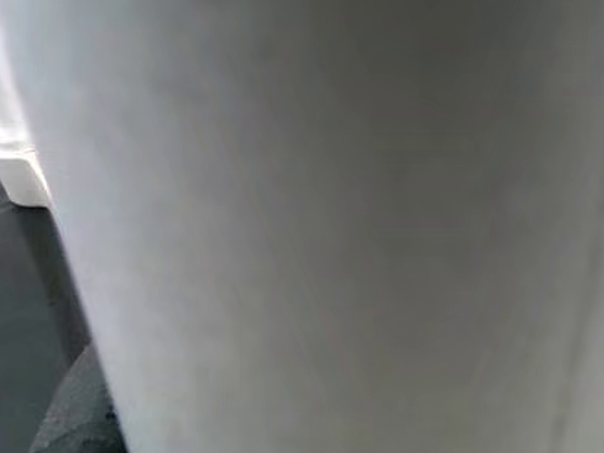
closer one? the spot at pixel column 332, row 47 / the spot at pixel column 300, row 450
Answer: the spot at pixel column 332, row 47
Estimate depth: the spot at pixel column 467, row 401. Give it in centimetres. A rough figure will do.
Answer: 6 cm
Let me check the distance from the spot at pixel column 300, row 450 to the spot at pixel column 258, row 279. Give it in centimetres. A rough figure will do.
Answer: 2 cm
